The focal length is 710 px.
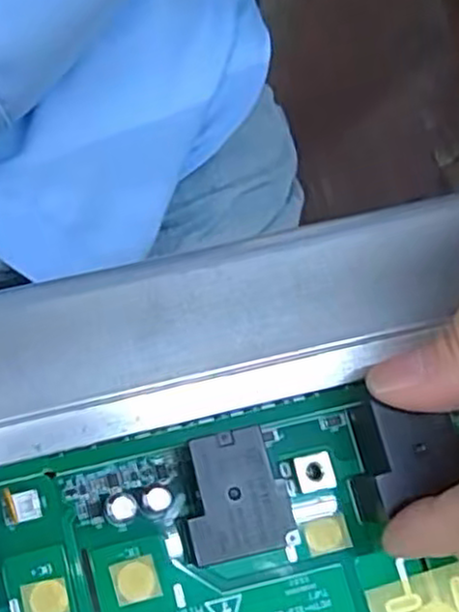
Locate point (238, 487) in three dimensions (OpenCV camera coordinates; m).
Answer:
(0.002, 0.046, 0.177)

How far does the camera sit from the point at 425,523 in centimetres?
16.8

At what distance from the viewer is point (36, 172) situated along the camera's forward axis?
11.61 inches

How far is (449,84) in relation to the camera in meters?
0.615

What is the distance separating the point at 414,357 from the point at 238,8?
0.265 m

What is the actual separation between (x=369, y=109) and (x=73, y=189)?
0.480m

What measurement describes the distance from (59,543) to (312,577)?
70 mm

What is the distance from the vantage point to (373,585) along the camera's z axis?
0.196 m

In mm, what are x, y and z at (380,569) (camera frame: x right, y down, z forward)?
(42, 74, 197)

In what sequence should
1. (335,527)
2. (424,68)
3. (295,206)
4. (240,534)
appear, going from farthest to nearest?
(424,68) → (295,206) → (335,527) → (240,534)

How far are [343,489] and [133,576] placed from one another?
64mm

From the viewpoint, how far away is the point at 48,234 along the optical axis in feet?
0.993

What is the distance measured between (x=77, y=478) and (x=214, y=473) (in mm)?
41

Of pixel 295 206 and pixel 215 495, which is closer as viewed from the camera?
pixel 215 495

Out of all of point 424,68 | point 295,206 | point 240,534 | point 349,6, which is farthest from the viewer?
point 349,6

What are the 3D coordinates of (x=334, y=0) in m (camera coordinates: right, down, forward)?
(0.099, -0.294, 0.736)

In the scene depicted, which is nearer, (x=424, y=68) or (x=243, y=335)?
(x=243, y=335)

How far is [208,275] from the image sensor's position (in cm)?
20.3

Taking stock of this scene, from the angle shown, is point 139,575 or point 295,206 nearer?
point 139,575

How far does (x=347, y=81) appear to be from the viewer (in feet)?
2.436

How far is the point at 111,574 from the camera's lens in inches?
7.29

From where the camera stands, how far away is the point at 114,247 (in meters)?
0.323

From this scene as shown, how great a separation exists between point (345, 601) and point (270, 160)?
10.34 inches
